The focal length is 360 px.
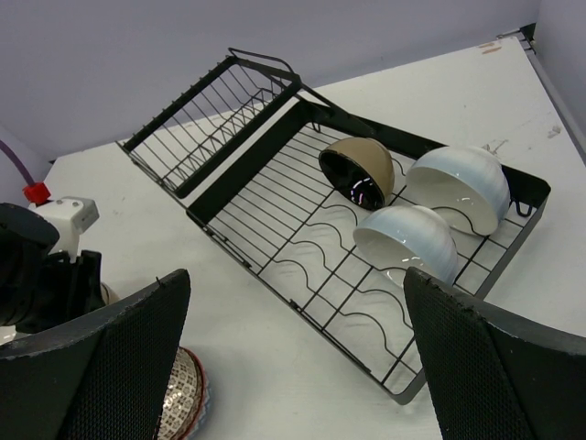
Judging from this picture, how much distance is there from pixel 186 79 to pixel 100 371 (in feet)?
2.55

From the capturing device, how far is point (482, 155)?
383mm

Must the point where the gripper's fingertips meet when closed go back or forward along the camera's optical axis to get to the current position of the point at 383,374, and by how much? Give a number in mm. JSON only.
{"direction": "forward", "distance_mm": 248}

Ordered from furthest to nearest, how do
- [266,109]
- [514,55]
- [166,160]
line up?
1. [166,160]
2. [514,55]
3. [266,109]

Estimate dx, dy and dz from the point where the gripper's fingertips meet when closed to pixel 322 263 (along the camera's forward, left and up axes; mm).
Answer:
(346, -32, -34)

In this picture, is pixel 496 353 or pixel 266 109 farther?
pixel 266 109

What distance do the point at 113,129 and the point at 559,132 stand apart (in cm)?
90.8

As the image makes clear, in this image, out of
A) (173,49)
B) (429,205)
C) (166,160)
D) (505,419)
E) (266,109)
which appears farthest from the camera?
(166,160)

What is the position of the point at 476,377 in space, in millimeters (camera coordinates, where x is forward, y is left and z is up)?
(88, -44, -37)

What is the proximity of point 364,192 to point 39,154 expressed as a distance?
0.92 meters

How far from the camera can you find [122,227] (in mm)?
697

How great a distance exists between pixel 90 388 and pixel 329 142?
579 mm

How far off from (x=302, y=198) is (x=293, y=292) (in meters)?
0.16

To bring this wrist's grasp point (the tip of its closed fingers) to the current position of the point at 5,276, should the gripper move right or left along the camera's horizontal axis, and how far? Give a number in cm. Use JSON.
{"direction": "left", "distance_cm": 25.1}

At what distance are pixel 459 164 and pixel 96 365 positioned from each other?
37.3 cm

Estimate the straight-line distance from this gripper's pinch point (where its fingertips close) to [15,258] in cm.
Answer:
28.8

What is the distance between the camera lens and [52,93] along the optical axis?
79.8 centimetres

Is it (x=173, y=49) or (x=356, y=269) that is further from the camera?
(x=173, y=49)

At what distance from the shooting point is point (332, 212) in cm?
53.7

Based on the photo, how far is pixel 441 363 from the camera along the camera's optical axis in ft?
0.36

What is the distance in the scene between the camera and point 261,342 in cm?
46.7

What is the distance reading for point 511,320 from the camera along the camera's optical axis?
0.288 feet

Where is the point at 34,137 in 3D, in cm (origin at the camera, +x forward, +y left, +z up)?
(91.4, 68.4, 22.5)

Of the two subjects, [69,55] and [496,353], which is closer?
[496,353]

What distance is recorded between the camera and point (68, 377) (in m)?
0.07

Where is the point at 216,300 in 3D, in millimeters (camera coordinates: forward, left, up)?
(527, 123, -109)

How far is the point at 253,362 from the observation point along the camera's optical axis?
456 millimetres
